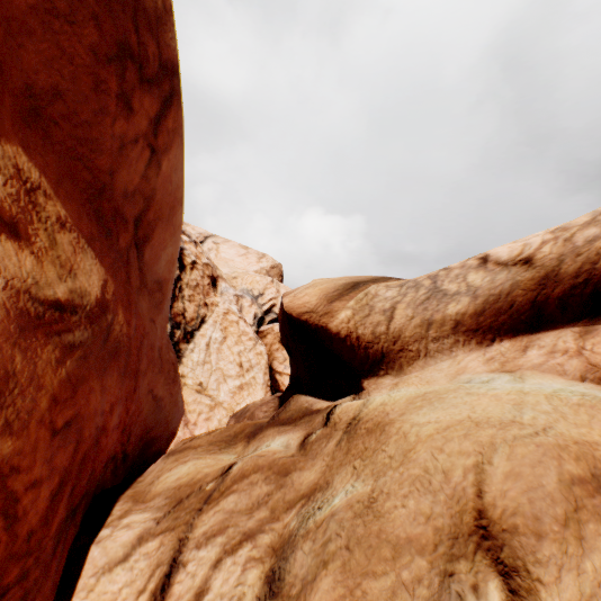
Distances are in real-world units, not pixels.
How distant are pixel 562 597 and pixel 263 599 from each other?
7.40 ft

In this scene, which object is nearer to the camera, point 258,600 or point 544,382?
point 258,600

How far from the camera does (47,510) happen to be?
11.4 ft

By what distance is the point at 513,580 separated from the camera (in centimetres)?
241

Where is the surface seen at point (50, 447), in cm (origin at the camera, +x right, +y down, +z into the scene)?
(-237, 139, 338)

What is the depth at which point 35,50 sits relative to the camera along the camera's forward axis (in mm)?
3394

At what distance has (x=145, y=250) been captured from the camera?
6263 millimetres

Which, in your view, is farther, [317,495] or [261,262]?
[261,262]

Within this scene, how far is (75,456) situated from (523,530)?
4235mm

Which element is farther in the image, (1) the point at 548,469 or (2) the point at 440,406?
(2) the point at 440,406

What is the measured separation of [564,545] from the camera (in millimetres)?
2432

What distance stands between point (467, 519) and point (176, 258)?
6864 millimetres

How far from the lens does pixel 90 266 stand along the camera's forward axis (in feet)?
13.5

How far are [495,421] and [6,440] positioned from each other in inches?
162

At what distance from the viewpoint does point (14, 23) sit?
10.4 feet

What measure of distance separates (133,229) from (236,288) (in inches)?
1340

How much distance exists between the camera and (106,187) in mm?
4630

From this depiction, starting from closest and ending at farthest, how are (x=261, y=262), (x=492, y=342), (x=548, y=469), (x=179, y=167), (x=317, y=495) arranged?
1. (x=548, y=469)
2. (x=317, y=495)
3. (x=492, y=342)
4. (x=179, y=167)
5. (x=261, y=262)

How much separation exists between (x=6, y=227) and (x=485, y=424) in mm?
4466

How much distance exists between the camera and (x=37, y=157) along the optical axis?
11.4 ft

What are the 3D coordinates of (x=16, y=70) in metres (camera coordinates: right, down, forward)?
(-2.58, -2.08, 3.25)

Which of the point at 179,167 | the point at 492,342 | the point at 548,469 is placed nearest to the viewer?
the point at 548,469

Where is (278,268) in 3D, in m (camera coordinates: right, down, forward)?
(-4.56, -6.61, 74.50)
